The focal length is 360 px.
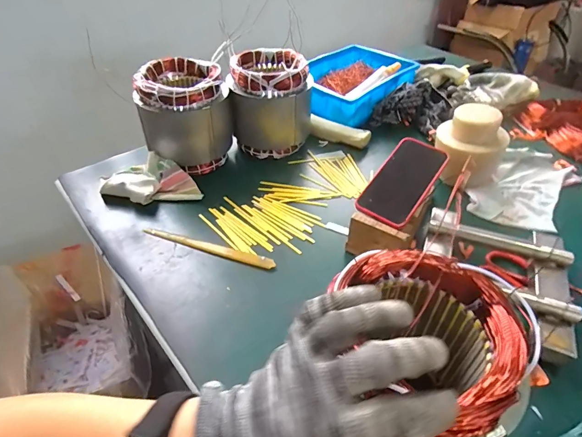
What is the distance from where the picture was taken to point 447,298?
1.020 feet

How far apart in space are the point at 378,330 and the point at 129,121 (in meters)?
1.426

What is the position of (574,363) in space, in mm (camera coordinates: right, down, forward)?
(330, 169, 422)

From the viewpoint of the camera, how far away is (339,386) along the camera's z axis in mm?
185

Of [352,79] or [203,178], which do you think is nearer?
[203,178]

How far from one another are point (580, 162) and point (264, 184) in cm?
62.4

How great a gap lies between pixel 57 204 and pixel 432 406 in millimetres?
1349

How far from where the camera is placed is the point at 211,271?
1.638 ft

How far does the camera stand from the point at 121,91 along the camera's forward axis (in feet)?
4.198

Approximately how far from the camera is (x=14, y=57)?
3.506ft

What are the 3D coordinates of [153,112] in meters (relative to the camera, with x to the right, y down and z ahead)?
(-0.218, -0.167, 0.573)

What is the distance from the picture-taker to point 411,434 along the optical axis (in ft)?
0.550

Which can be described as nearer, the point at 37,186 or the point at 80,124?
the point at 37,186

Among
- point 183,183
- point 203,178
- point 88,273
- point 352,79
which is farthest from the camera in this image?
point 88,273

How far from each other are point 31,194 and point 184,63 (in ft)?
2.885

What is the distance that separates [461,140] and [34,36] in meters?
1.154

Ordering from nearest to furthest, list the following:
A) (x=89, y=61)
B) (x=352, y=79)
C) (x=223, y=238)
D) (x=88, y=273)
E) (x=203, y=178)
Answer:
(x=223, y=238) → (x=203, y=178) → (x=352, y=79) → (x=88, y=273) → (x=89, y=61)

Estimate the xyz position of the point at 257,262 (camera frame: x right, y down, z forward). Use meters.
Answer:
(-0.047, 0.062, 0.511)

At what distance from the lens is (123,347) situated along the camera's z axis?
73.8cm

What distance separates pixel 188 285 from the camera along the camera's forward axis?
1.588ft

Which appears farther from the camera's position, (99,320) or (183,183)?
(99,320)

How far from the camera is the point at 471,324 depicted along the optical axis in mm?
294

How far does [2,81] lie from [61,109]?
0.178 m
